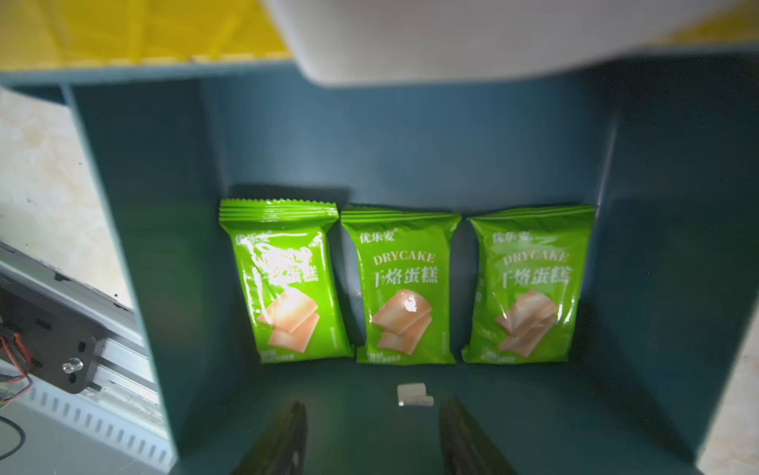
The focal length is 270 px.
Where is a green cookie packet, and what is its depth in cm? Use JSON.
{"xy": [275, 230], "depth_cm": 17.3}
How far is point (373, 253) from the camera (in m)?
0.178
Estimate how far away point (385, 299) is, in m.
0.188
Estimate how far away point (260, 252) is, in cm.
17.5
